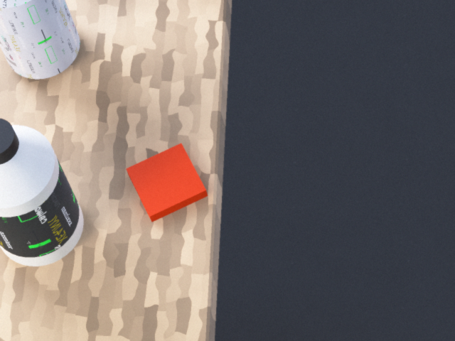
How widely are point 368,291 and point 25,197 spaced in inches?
38.43

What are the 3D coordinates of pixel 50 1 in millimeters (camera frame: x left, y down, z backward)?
(132, -127, -1142)

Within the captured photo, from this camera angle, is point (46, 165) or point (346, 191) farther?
point (346, 191)

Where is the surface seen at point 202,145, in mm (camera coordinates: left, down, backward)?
(19, -19, -1163)

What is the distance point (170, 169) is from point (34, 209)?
0.13 m

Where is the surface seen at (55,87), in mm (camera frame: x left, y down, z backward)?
(136, -66, -1207)

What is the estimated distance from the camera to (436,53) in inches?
83.58

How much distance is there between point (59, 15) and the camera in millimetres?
1162

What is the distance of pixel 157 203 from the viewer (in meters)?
1.13

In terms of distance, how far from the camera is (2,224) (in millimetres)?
1075

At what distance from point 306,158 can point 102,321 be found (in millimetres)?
995

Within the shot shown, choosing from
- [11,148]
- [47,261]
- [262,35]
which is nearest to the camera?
[11,148]

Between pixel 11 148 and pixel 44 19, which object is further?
pixel 44 19

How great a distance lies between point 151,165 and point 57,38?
125 millimetres

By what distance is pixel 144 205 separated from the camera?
44.63 inches

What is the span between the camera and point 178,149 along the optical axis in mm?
1153

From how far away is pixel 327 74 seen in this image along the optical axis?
2130 millimetres

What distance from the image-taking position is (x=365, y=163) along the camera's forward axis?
2.05 metres

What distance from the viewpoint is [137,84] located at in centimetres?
119.8

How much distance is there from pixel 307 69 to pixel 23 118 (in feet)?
3.23

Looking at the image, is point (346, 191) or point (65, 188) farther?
point (346, 191)

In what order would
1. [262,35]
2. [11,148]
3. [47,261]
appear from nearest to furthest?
[11,148] → [47,261] → [262,35]

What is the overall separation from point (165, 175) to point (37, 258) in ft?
0.37
